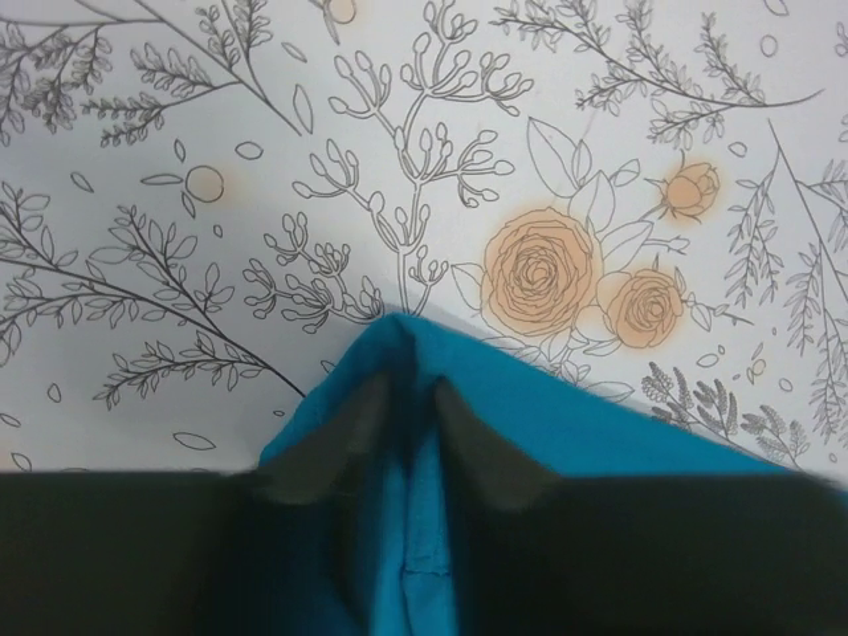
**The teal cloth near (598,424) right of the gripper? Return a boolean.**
true

